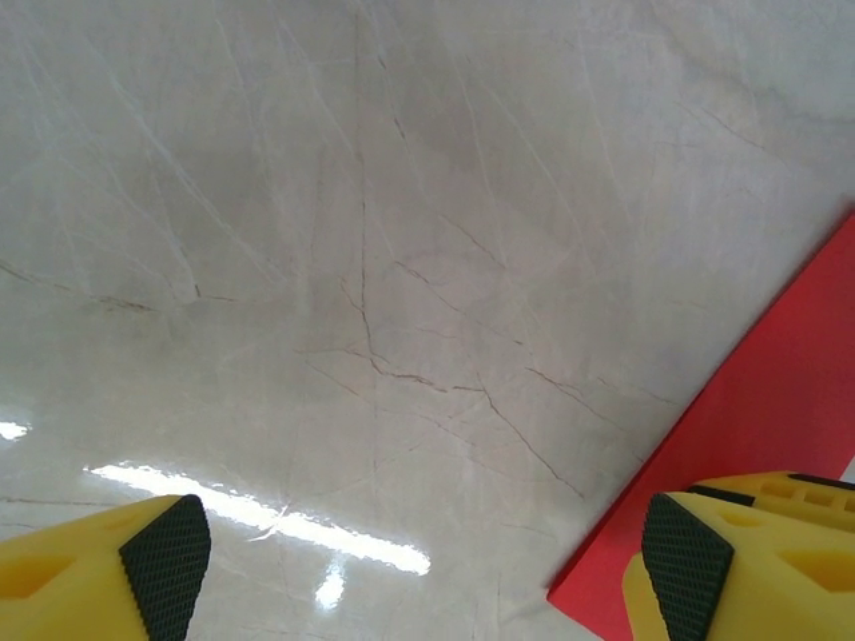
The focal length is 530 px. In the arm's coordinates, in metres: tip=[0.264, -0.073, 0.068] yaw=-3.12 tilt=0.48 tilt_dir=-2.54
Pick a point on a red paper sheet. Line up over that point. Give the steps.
Red paper sheet: at (776, 407)
Going straight down, the gripper lands at: (344, 419)
Gap right in the image ≈ 0.170 m
Gap up in the image ≈ -0.022 m, ignoring height (the point only appears above the landing spot because of the viewpoint)
Image right, in the arm's axes = (cos(yaw), sin(yaw)) = (cos(-3.12), sin(-3.12)) = (-1.000, -0.022)
Image up, in the arm's axes = (-sin(yaw), cos(yaw)) = (0.022, -1.000)
Move = gap right × image right + gap up × image up = 0.170 × (-1.000, -0.022) + (-0.022) × (0.022, -1.000) = (-0.170, 0.018) m
New position = tip + move = (0.264, -0.073) + (-0.170, 0.018) = (0.094, -0.055) m
Length of the move = √((-0.170)² + 0.018²) = 0.171 m
Lined up before moving (within 0.02 m)? 0.171 ≥ 0.02, so no
